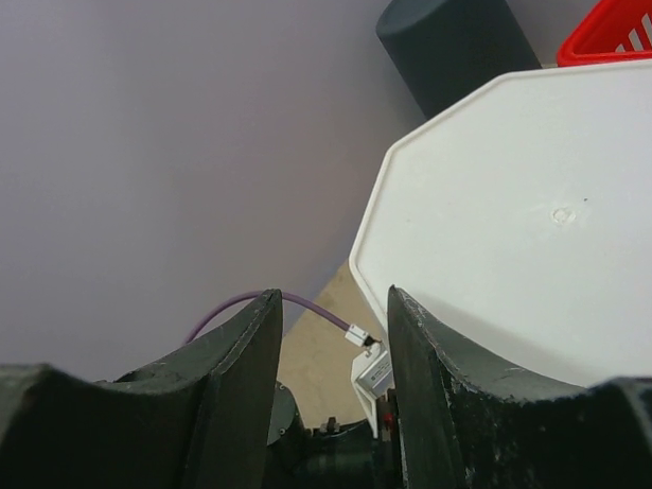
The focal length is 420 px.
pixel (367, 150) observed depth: 72.5 cm
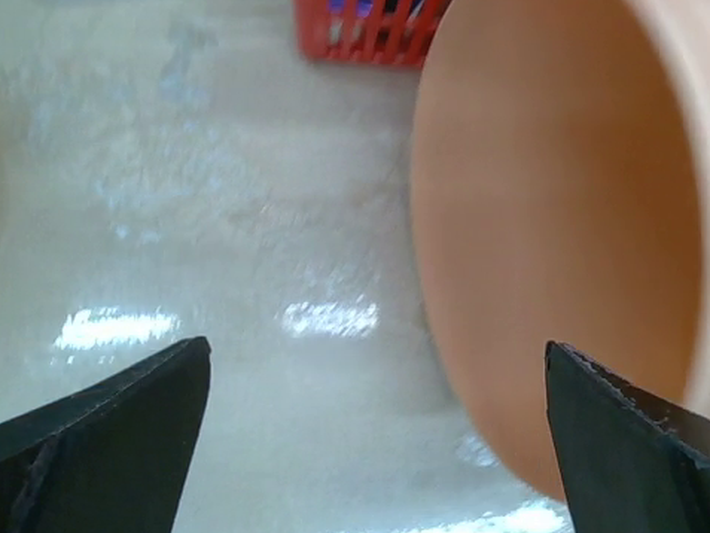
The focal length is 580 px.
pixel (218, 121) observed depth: 37.0 cm
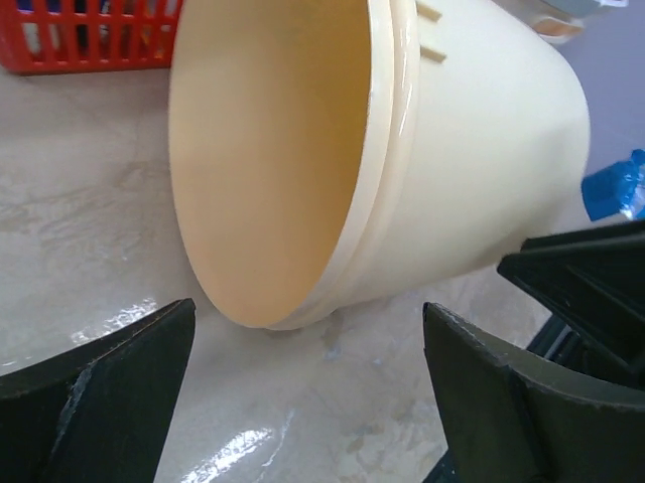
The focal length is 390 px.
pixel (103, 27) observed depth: 27.4 cm
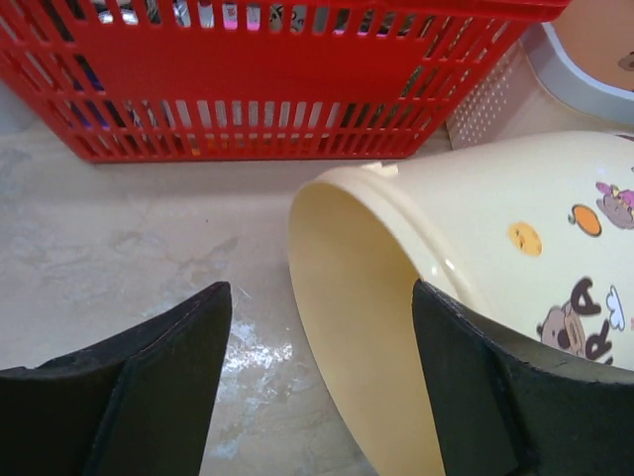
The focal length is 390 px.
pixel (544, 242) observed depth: 17.9 cm
